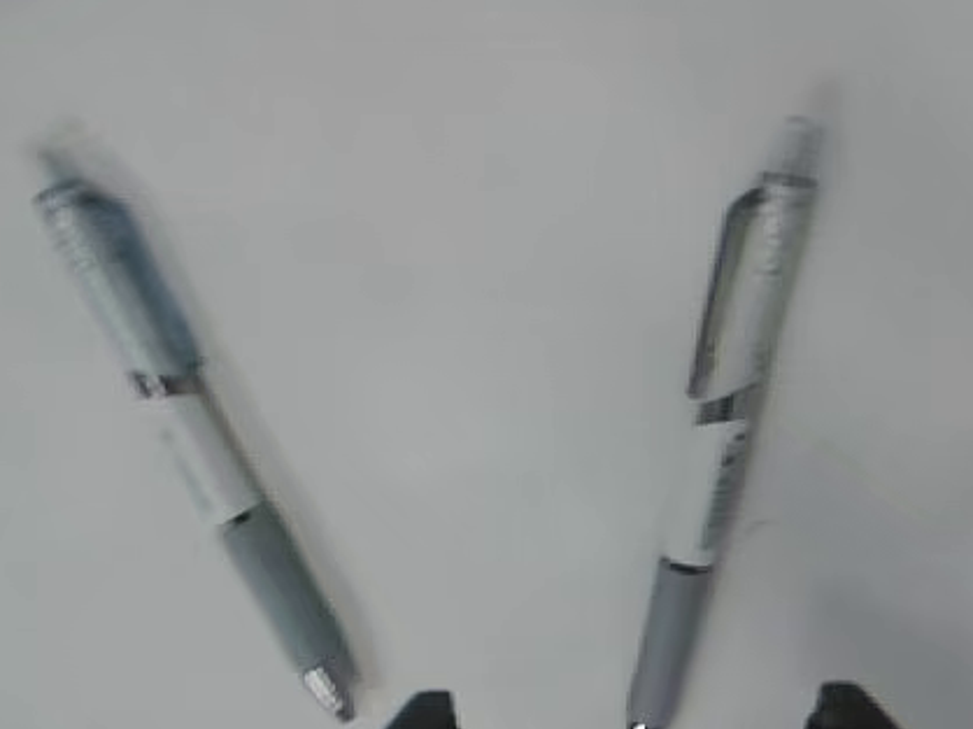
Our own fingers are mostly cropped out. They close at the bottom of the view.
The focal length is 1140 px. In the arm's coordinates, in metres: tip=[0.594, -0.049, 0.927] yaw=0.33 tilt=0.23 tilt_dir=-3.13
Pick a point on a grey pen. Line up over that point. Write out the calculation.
Grey pen: at (91, 227)
Where the gripper would land: (746, 394)
Gap right in the image ≈ -0.149 m
Gap up in the image ≈ 0.028 m
Image right, in the arm's axes = (cos(yaw), sin(yaw)) = (cos(0.33), sin(0.33)) = (0.946, 0.324)
Image up, in the arm's axes = (-sin(yaw), cos(yaw)) = (-0.324, 0.946)
Move = gap right × image right + gap up × image up = -0.149 × (0.946, 0.324) + 0.028 × (-0.324, 0.946) = (-0.150, -0.022) m
New position = tip + move = (0.594, -0.049) + (-0.150, -0.022) = (0.444, -0.071) m
Distance to move = √((-0.150)² + (-0.022)²) = 0.152 m
Lined up to begin with (within 0.02 m)? 0.152 ≥ 0.02, so no
